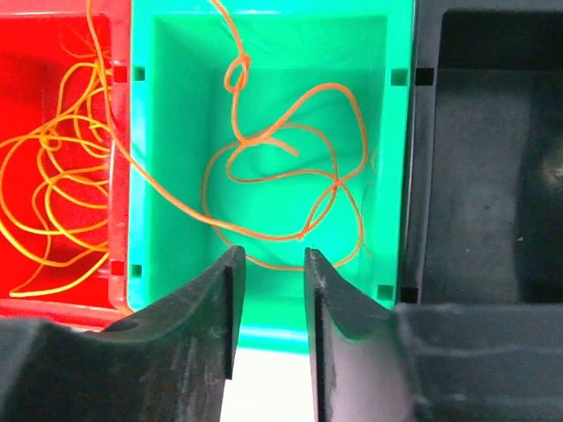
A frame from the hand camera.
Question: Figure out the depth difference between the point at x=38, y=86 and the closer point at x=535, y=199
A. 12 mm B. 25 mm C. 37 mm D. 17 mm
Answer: C

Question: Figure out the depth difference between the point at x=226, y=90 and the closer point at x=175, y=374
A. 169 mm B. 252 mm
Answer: A

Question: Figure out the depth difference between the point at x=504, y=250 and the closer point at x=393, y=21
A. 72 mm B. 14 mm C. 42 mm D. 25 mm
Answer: A

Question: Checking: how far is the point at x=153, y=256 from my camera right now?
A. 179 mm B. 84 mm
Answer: A

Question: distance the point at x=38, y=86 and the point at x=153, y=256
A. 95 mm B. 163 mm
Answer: B

